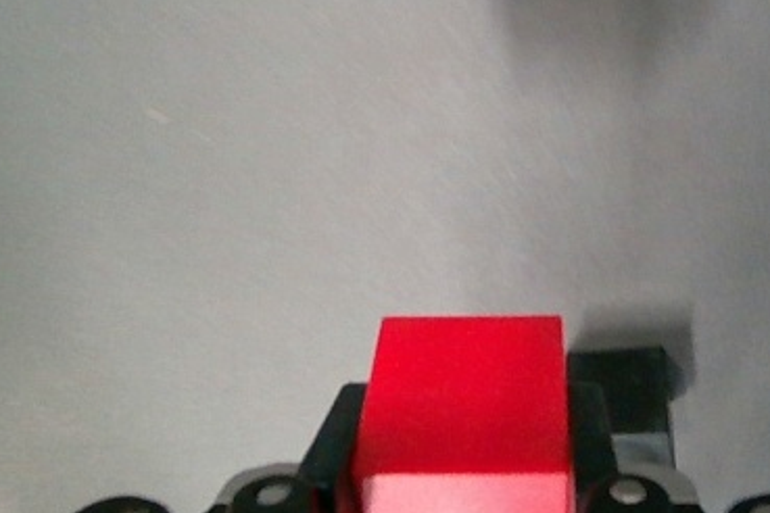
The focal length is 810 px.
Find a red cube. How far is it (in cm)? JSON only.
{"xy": [462, 466], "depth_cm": 12.7}
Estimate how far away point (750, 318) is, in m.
0.262
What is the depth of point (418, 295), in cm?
26.5
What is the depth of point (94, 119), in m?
0.228
